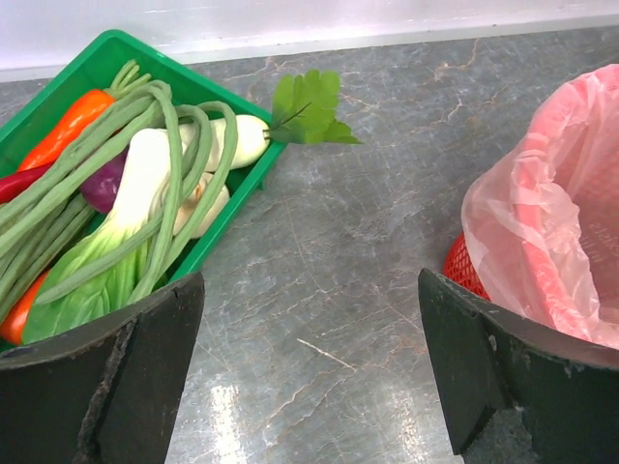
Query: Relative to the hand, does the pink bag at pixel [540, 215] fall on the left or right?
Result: right
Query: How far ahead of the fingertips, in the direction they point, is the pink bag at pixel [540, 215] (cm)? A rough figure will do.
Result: 7 cm
